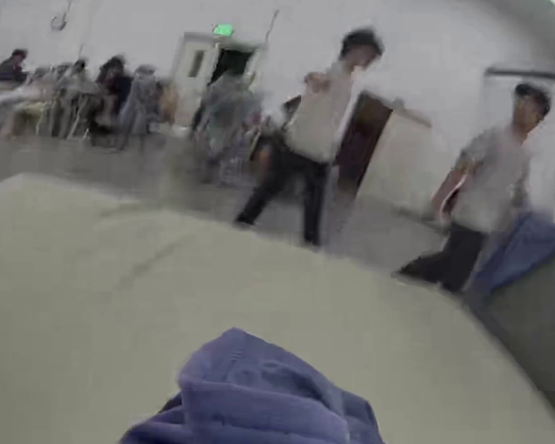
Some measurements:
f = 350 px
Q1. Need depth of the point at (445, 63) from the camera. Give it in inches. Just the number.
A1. 263.0

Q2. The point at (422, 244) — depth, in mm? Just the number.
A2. 5543

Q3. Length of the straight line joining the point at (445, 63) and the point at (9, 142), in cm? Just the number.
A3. 775.5

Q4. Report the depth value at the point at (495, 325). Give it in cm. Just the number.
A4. 117.9

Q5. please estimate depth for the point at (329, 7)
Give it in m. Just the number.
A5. 6.313

